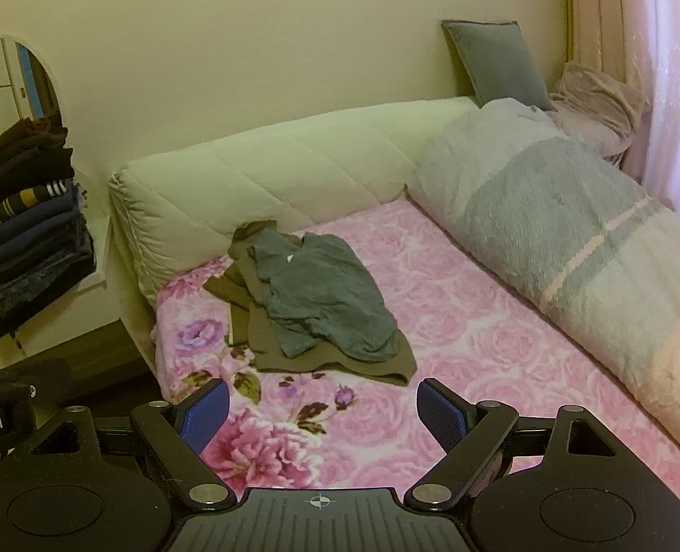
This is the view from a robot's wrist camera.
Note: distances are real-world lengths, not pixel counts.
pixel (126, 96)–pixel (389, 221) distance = 32 in.
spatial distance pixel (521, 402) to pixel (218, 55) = 42 in.
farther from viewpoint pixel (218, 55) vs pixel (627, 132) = Pixel (627, 132).
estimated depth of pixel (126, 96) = 32 in.
